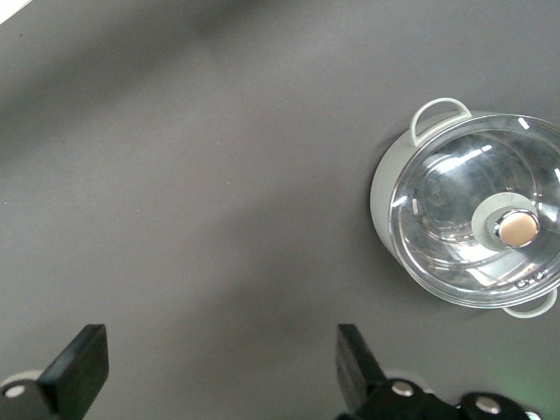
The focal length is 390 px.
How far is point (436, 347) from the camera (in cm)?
64.6
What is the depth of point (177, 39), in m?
0.60
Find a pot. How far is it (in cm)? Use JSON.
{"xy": [464, 199], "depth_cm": 57.1}
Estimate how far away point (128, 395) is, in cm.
74.3
